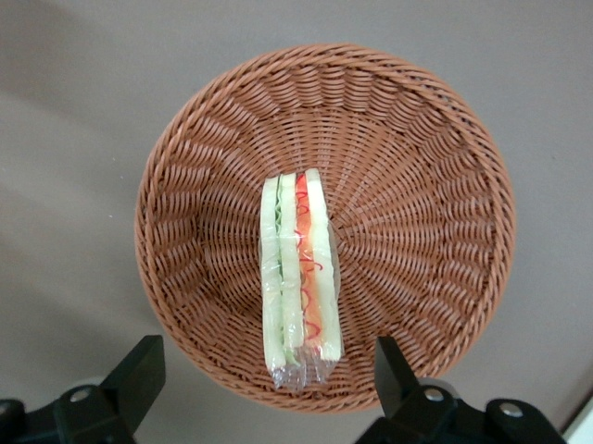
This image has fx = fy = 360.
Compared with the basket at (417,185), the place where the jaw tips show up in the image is lower.
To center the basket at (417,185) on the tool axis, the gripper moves 11.3 cm to the right and 6.3 cm up.
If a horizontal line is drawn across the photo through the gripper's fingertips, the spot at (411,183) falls above it.
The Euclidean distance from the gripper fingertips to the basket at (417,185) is 19.9 cm.
